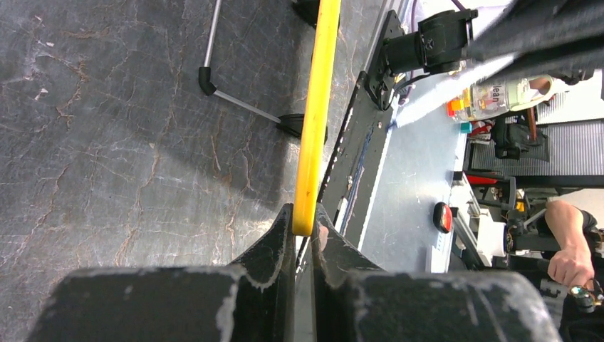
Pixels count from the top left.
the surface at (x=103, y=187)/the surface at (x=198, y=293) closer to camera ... the surface at (x=198, y=293)
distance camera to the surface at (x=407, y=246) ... 622 mm
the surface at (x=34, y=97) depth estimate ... 194 mm
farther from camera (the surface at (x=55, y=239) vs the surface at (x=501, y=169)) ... the surface at (x=501, y=169)
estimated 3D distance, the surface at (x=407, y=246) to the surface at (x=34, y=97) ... 604 mm
